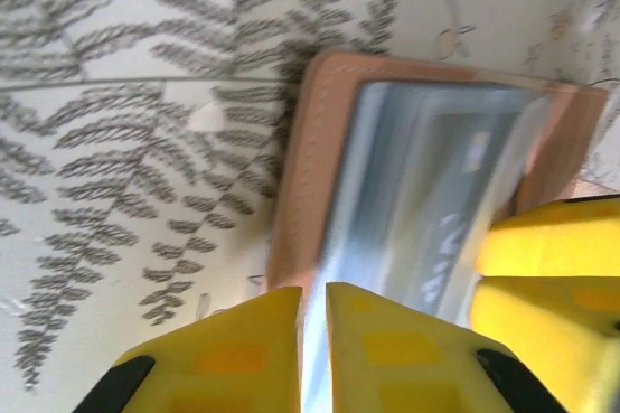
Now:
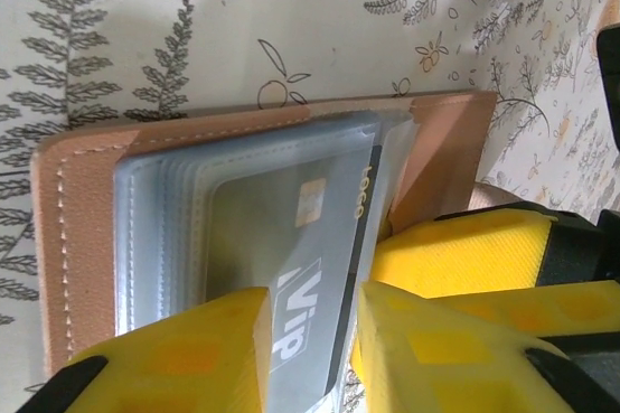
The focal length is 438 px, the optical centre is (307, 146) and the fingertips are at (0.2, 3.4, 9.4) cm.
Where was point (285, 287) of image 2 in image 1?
[444, 229]
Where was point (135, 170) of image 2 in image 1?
[374, 93]
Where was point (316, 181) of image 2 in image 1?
[484, 134]
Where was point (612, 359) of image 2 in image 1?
out of view
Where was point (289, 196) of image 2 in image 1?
[466, 142]
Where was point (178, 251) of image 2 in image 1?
[392, 171]
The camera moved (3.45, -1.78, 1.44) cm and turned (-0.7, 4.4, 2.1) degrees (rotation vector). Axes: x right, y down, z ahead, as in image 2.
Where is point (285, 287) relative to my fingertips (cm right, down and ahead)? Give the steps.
Match in image 1: (444, 229)
Lens distortion: small
With the camera's turn undone = (444, 229) rotated by (0.7, -4.4, -2.1) degrees = (410, 217)
Disparity in x = 410 - 285 = 125 px
Pixels from centre = 410 - 307 = 103 px
Depth = (focal length * move right - pixels from centre * move ahead) / disparity = (438 * 3.45 - 103 * 1.44) / 125 = (1511.1 - 148.32) / 125 = 1362.78 / 125 = 10.9 cm
Right of the camera = (x - centre x) * depth / focal length = (285 - 307) * 10.9 / 438 = -0.5 cm
Down from the camera = (y - centre y) * depth / focal length = (287 - 146) * 10.9 / 438 = 3.5 cm
Offset = (right, down, depth) - fingertips = (-0.5, 3.5, 10.9) - (0.2, 3.4, 9.4) = (-0.7, 0.1, 1.5) cm
Between the fingers? maybe
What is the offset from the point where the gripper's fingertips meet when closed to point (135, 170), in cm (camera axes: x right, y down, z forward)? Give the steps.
Match in image 1: (374, 93)
Lens distortion: small
With the camera's turn undone = (374, 93) rotated by (0.7, -4.4, -2.1) degrees = (338, 86)
Disparity in x = 338 - 135 = 203 px
Pixels from centre = 338 - 307 = 31 px
Depth = (focal length * move right - pixels from centre * move ahead) / disparity = (438 * 3.45 - 31 * 1.44) / 203 = (1511.1 - 44.64) / 203 = 1466.46 / 203 = 7.2 cm
Right of the camera = (x - centre x) * depth / focal length = (135 - 307) * 7.2 / 438 = -2.8 cm
Down from the camera = (y - centre y) * depth / focal length = (170 - 146) * 7.2 / 438 = 0.4 cm
Offset = (right, down, depth) - fingertips = (-2.8, 0.4, 7.2) - (0.2, 3.4, 9.4) = (-3.0, -3.0, -2.2) cm
Between the fingers? no
